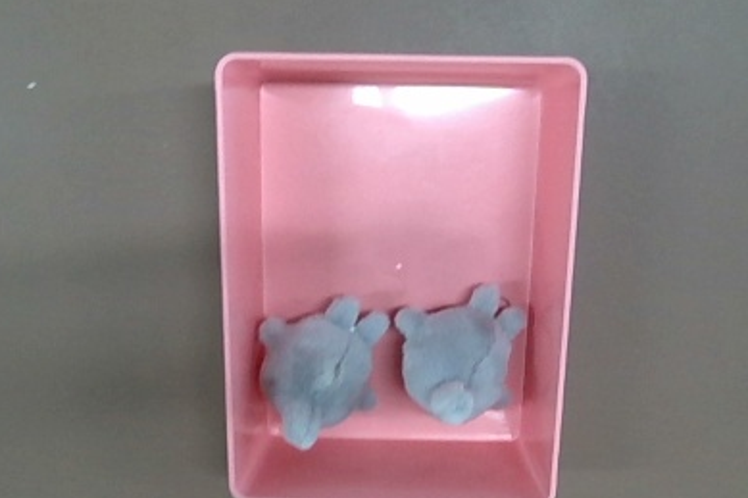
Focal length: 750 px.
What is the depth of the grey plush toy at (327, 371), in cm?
58.8
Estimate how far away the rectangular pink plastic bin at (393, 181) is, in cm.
54.0
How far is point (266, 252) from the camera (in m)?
0.62
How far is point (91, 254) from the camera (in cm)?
61.5
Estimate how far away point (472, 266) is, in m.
0.61
